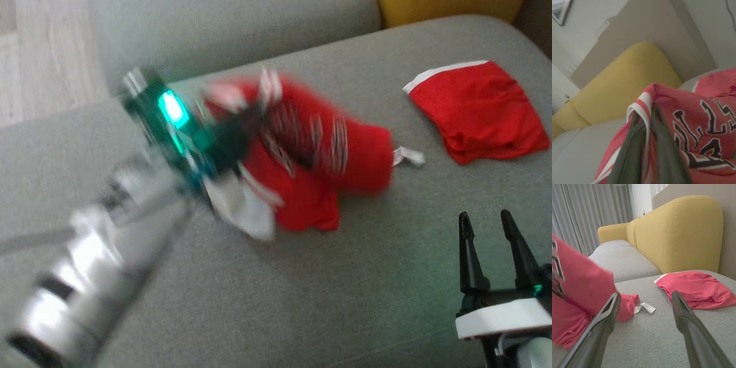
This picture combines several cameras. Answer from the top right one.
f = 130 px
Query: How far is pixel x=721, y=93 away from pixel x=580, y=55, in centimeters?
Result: Approx. 177.2 cm.
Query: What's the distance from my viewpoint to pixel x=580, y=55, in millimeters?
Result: Approx. 1685 mm.
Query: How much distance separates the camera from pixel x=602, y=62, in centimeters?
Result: Approx. 120.8 cm.
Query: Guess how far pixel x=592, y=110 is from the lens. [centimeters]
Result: Approx. 120.4 cm.
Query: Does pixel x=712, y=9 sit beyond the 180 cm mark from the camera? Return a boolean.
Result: False
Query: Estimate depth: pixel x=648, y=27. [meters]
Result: Approx. 0.800 m.
